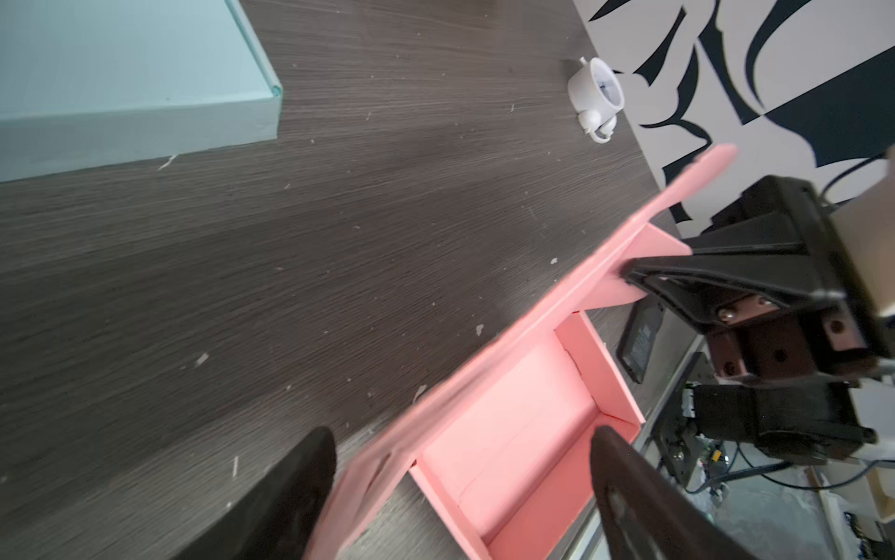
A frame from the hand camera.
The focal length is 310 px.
> Given the gripper's current pointing direction, how far ahead of the fingertips is the light blue box at 128,80?
Approx. 117 millimetres
> Is the pink box at 492,440 left or right of the gripper, and by how much?
29 millimetres to the right
> Quick one: lateral offset from the jaws to the light blue box at 128,80?
162 millimetres to the left
> vertical offset of the light blue box at 128,80 from the tool axis in the end effector's frame?
95 millimetres up
> Robot, how far forward along the tool axis is the pink box at 492,440 from your fingertips?
Approx. 107 millimetres
